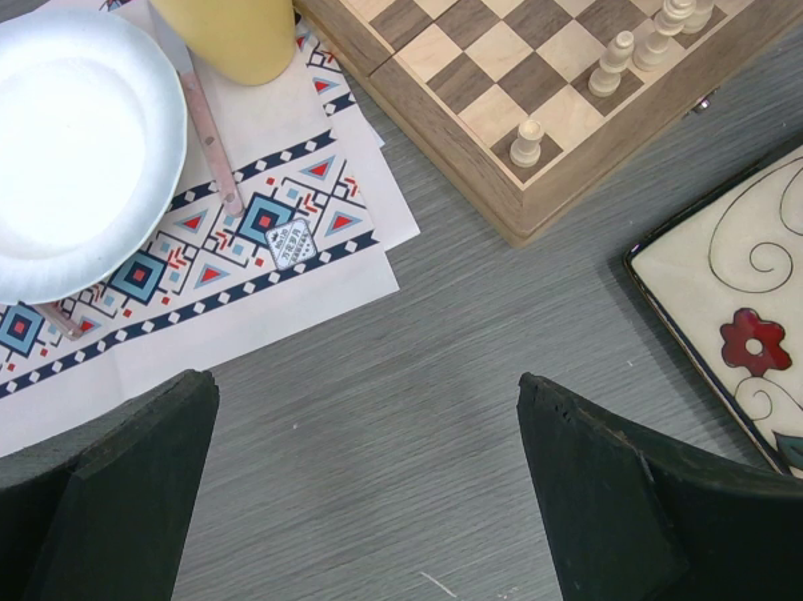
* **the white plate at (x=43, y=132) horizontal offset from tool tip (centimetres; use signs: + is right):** -23
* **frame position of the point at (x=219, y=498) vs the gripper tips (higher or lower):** lower
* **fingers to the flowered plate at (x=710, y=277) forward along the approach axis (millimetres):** 121
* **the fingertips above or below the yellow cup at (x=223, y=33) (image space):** below
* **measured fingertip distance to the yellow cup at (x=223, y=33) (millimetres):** 257
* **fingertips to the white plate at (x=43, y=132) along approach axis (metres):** 0.26
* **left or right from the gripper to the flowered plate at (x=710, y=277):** right
